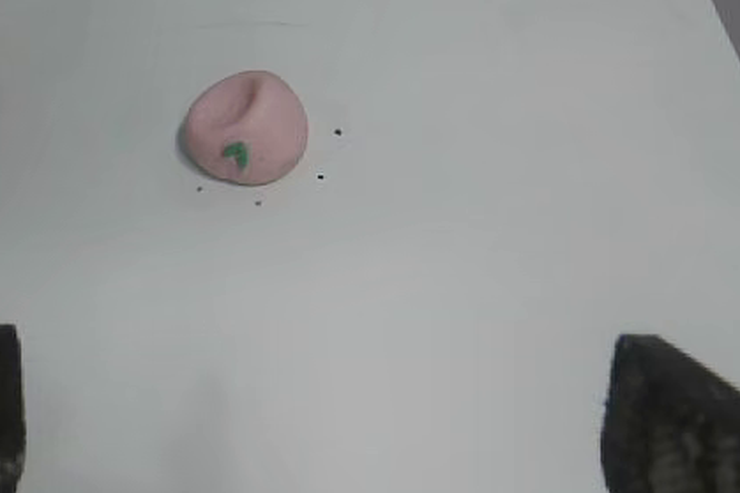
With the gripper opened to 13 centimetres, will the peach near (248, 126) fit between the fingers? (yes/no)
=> Yes
